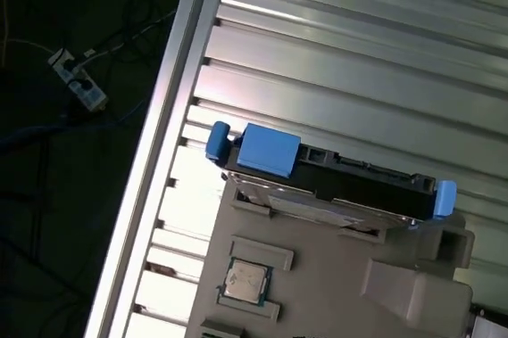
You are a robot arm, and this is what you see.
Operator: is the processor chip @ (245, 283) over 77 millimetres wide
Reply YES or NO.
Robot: NO
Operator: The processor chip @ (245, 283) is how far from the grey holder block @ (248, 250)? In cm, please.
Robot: 2.8 centimetres
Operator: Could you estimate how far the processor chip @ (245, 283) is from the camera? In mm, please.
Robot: 302 millimetres
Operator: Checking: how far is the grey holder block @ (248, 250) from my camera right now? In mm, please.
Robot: 304 millimetres
